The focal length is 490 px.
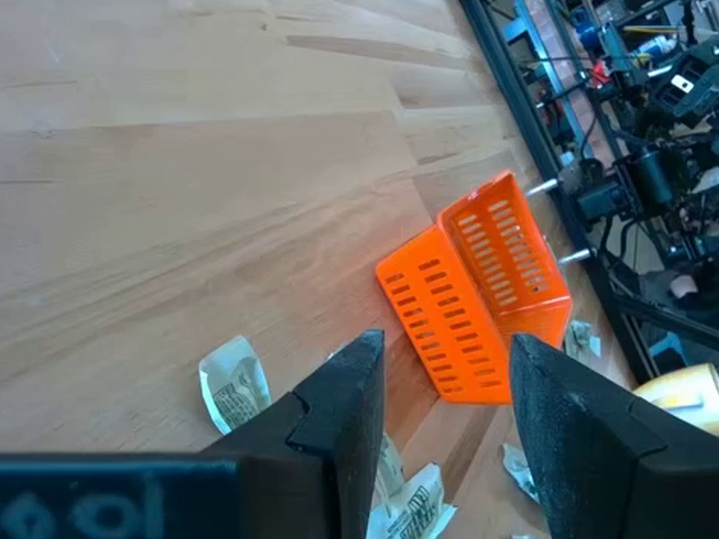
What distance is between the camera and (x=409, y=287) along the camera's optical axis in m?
0.26

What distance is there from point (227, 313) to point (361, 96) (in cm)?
20.8

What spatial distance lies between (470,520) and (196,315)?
7.39 inches

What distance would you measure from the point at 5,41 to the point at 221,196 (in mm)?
83

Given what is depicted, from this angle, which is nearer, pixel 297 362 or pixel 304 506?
pixel 304 506

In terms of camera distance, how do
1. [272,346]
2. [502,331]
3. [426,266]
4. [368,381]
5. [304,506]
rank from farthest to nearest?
1. [502,331]
2. [426,266]
3. [272,346]
4. [368,381]
5. [304,506]

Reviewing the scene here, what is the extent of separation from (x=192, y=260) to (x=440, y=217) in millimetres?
113

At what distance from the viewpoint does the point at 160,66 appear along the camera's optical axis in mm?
216

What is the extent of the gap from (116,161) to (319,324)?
105 millimetres

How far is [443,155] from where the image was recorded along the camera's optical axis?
41.8 centimetres

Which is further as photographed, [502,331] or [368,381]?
[502,331]

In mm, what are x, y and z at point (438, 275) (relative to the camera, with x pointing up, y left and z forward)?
(-3, -40, 245)

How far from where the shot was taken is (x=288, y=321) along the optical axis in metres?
0.22

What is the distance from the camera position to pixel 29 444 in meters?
0.14

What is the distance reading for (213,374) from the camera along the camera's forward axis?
0.575 feet

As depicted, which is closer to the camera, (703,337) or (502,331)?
(502,331)

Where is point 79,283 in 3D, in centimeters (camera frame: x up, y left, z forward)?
(-0.4, 8.5, 16.0)

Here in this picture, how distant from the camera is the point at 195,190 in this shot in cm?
20.7

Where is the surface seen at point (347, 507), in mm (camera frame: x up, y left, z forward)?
(-34, 2, 71)

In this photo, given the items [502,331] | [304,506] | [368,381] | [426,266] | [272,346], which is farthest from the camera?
[502,331]

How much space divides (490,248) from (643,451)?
1.067 ft

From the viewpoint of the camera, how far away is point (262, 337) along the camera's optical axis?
205 millimetres

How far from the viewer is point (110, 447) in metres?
0.15
